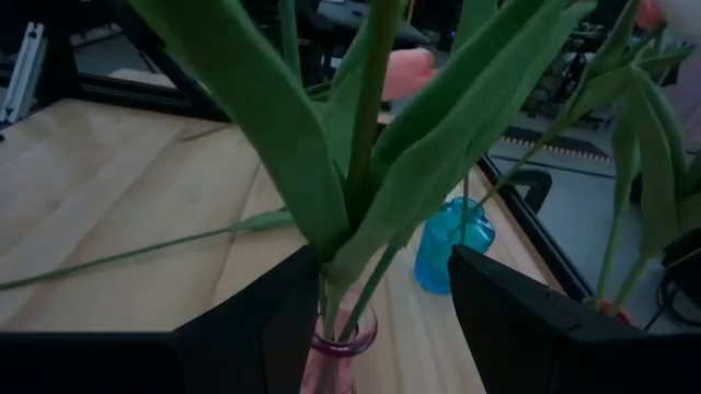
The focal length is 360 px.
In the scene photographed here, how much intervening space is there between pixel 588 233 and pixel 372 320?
246.2 cm

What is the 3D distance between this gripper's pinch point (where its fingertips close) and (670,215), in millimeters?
143

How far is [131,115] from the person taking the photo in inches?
21.95

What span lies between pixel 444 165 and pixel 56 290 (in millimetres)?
344

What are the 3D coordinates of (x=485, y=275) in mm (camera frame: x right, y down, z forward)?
(31, 18, 83)

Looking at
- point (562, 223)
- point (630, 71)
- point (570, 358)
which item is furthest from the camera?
point (562, 223)

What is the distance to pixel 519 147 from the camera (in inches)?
122.72

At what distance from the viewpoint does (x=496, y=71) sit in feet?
0.286

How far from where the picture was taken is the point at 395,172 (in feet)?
0.277

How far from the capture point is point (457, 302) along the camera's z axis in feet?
0.327

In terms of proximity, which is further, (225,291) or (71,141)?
(71,141)

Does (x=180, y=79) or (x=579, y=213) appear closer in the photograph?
(x=180, y=79)

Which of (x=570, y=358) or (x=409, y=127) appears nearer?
(x=570, y=358)

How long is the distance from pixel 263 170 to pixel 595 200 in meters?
2.767

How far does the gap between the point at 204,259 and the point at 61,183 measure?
0.204 m

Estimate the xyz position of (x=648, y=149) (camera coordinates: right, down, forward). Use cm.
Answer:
(12.8, -2.1, 15.2)

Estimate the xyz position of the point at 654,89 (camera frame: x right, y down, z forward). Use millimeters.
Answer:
(121, -44, 142)

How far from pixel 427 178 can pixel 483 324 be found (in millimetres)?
37

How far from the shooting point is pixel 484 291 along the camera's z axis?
0.083m

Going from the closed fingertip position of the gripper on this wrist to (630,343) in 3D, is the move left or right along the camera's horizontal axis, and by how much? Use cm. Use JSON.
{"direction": "right", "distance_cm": 2.5}

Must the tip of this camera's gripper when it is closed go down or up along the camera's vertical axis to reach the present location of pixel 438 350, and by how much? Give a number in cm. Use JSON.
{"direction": "down", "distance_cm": 11.7}

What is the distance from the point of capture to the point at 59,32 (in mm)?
519

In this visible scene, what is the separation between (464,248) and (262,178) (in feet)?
1.357

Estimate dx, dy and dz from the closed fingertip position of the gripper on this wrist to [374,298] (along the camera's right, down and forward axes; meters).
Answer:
(0.009, 0.080, 0.240)

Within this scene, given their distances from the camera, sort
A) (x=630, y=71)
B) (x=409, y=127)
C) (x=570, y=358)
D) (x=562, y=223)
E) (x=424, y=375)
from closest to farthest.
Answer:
(x=570, y=358) < (x=409, y=127) < (x=630, y=71) < (x=424, y=375) < (x=562, y=223)

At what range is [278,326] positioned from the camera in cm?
6.6

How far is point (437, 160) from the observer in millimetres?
84
